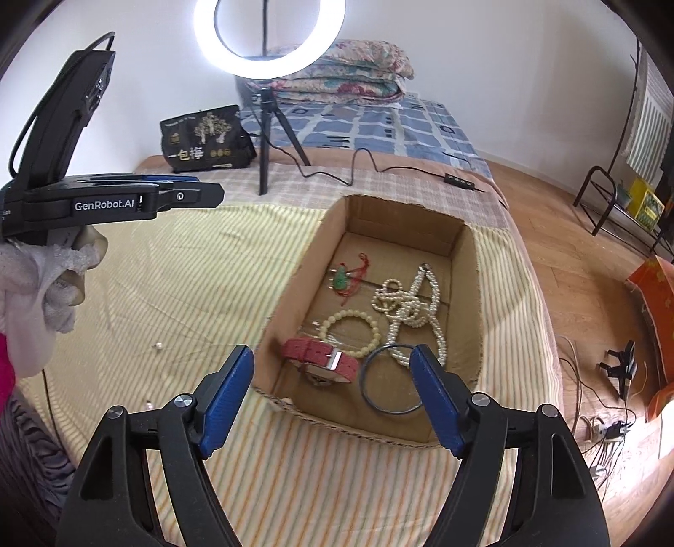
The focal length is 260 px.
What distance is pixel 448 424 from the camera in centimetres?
6.8

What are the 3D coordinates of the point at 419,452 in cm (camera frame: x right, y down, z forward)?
(7.9, 15.4, 18.5)

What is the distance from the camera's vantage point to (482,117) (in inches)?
45.71

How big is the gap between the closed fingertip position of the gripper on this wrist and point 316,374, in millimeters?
102

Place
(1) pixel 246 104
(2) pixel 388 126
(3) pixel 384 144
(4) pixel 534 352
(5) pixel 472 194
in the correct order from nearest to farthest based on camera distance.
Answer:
1. (4) pixel 534 352
2. (5) pixel 472 194
3. (3) pixel 384 144
4. (2) pixel 388 126
5. (1) pixel 246 104

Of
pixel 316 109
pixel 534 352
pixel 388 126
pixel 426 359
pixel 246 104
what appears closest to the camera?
pixel 426 359

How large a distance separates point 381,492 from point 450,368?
13.3 centimetres

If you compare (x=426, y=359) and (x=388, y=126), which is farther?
(x=388, y=126)

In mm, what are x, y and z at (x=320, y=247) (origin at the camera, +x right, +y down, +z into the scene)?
(-13, -35, 284)

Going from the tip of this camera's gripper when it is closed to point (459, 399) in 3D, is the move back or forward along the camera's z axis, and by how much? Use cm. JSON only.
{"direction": "back", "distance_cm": 5.7}

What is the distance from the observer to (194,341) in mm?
258

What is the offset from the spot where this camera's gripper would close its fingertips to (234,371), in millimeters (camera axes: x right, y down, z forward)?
(-40, 0, -36)

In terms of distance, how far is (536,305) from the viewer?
0.908 feet

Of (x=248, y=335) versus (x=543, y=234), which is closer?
(x=248, y=335)

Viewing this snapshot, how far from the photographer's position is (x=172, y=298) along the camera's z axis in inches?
11.55

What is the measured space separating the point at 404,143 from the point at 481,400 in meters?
0.733

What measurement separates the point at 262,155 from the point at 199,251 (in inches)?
8.32

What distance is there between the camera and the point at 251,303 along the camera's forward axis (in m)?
0.290

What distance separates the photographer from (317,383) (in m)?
0.226

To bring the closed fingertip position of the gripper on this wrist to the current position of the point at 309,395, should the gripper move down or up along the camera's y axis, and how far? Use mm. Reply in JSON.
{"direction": "down", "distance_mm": 71}

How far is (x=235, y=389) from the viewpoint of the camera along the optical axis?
0.089 meters

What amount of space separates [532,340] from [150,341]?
47.4cm

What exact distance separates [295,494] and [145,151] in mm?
899

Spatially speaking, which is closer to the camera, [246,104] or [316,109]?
[316,109]

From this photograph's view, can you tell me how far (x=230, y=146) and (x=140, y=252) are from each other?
0.293 metres

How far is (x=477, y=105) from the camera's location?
3.657 feet

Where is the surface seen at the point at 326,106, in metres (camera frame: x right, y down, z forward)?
(-0.021, -0.729, 0.914)
